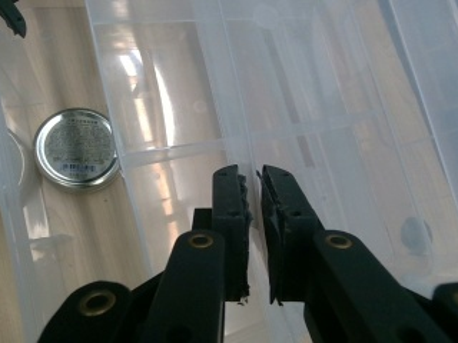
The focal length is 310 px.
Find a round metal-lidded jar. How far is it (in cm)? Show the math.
Position in the image: (76, 157)
Edges: (67, 110), (82, 189)
Span in pixels = sqrt((82 - 67)^2 + (189 - 110)^2) = 80 px
True span ≈ 6.5 cm
Depth = focal length * true span / span in pixels = 310 * 6.5 / 80 = 25.2 cm
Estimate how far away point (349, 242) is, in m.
0.072
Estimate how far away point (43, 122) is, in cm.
24.2
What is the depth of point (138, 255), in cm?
27.0
